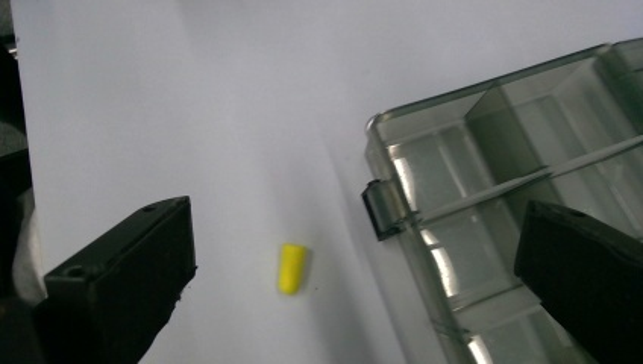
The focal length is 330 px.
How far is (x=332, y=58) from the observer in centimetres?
20.8

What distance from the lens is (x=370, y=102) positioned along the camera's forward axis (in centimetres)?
19.9

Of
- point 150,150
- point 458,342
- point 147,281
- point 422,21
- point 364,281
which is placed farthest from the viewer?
point 422,21

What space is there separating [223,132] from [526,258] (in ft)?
0.53

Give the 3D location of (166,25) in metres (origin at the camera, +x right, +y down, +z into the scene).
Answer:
(-0.102, -0.103, 0.216)

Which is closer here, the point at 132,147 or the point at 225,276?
the point at 225,276

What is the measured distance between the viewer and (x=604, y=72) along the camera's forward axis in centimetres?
16.9

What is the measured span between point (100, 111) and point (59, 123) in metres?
0.03

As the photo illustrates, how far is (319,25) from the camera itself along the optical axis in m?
0.21

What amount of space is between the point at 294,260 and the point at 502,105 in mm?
124

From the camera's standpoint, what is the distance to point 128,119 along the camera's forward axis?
19.7 cm

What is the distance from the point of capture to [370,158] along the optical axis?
0.19 metres

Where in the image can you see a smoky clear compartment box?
(514,188)

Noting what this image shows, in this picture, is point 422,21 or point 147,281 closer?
point 147,281

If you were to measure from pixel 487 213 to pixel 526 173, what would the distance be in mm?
33

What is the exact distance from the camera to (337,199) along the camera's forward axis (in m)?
0.18

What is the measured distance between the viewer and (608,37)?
0.21 meters

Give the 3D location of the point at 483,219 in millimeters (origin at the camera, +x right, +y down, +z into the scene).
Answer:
(87, 20, 177)
